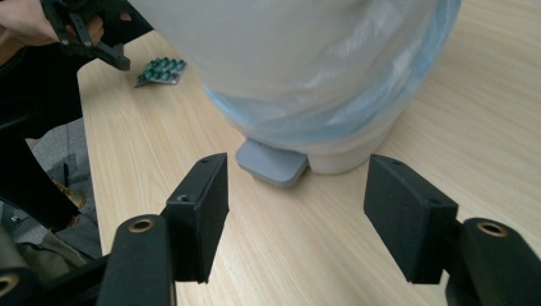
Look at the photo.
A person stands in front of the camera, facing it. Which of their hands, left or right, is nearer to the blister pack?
Right.
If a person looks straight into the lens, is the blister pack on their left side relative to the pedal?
No.
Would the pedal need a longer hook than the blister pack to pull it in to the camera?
No.
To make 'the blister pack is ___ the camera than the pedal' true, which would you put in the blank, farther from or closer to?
Farther from.
